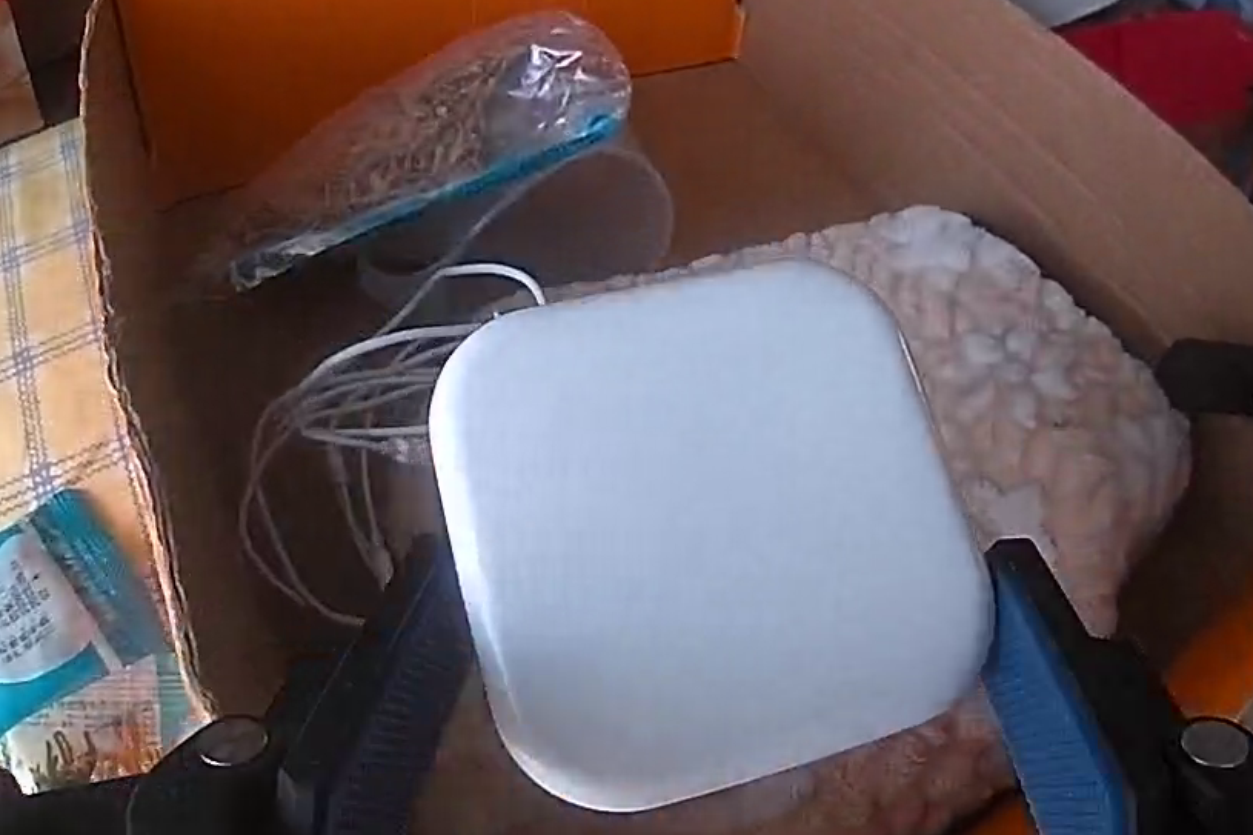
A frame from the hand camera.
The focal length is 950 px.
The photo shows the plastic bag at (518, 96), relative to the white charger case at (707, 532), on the left.
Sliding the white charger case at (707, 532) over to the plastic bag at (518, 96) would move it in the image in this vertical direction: up.
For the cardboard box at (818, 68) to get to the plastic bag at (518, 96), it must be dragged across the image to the left.
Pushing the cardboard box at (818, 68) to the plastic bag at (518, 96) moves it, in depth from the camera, closer
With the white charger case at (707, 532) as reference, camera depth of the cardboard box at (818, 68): farther.
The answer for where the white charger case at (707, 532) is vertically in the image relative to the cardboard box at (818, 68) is down.
